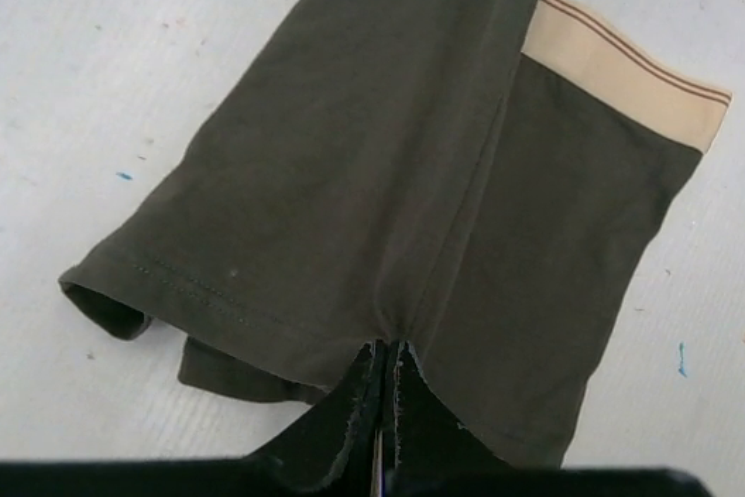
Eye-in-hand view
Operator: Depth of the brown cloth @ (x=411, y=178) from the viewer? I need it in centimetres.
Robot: 23.4
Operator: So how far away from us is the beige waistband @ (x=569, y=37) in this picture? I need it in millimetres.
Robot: 268
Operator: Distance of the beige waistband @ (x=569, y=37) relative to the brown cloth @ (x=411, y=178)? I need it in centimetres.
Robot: 11.2
